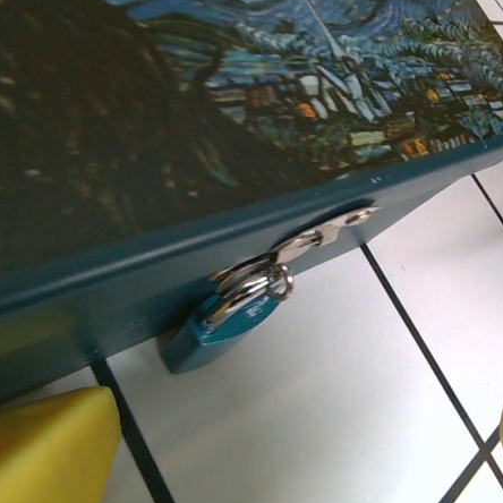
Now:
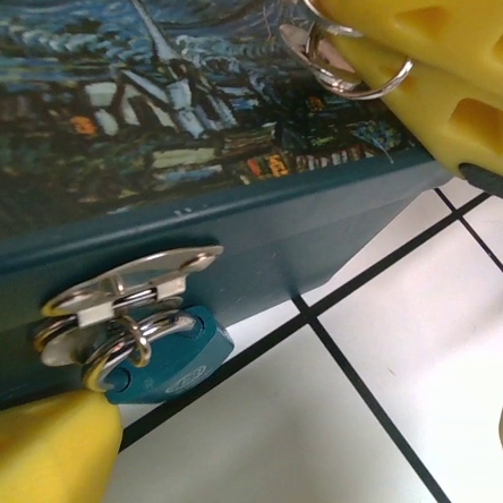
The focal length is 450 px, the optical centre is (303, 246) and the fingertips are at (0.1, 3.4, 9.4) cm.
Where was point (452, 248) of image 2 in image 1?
[460, 191]
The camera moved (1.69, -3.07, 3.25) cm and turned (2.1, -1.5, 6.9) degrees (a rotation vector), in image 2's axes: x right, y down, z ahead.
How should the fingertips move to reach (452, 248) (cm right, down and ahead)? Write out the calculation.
Match in image 1: (460, 191)
Lens distortion: small
With the camera's turn undone = (460, 191) rotated by (-2.1, 1.5, -6.9) degrees = (466, 188)
Disparity in y = 188 - 248 = -60 px
Pixels from centre = 188 - 246 = -58 px
Depth = (focal length * move down - pixels from centre * move ahead) / disparity = (450 * (-3.07) - (-58) * 3.25) / (-60) = (-1381.5 - (-188.5)) / (-60) = -1193 / (-60) = 19.9 cm
Right of the camera = (x - centre x) * depth / focal length = (452 - 303) * 19.9 / 450 = 6.6 cm
Down from the camera = (y - centre y) * depth / focal length = (248 - 246) * 19.9 / 450 = 0.1 cm
From the fingertips = (right, down, depth) - fingertips = (6.6, 0.1, 19.9) - (0.1, 3.4, 9.4) = (6.5, -3.3, 10.5) cm
Would the fingertips close on that exact spot? no
